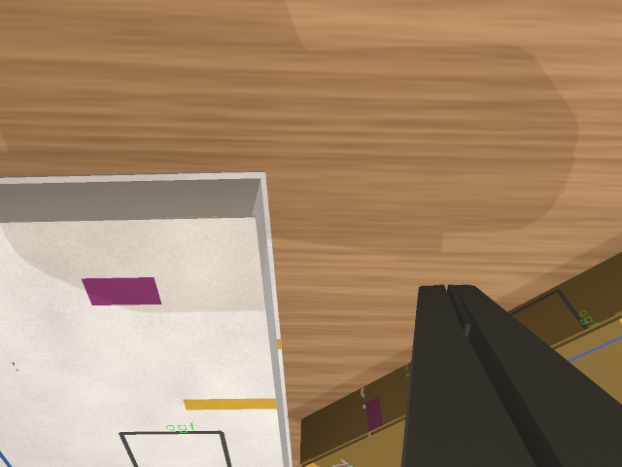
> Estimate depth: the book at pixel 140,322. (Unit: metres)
0.122
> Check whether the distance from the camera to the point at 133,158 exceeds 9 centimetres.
yes
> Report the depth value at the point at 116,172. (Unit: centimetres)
12.6
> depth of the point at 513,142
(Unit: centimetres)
12.0
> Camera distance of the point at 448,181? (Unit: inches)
5.0
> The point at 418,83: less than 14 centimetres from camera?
yes
